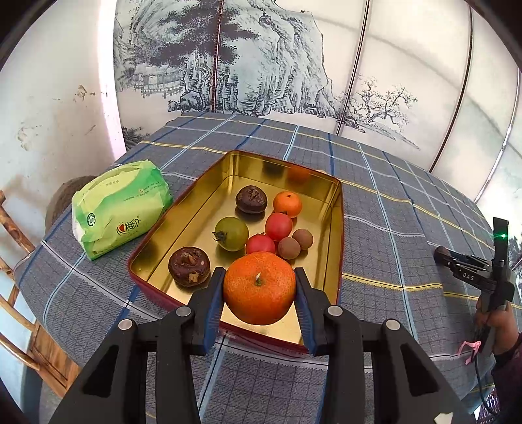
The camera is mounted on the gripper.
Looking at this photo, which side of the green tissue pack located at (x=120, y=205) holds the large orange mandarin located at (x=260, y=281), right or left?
right
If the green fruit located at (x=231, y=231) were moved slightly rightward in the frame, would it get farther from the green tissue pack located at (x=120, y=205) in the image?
yes
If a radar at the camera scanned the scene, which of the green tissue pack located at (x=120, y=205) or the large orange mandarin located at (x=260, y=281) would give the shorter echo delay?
the large orange mandarin
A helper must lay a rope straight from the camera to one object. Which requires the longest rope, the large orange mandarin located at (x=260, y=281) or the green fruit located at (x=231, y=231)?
the green fruit
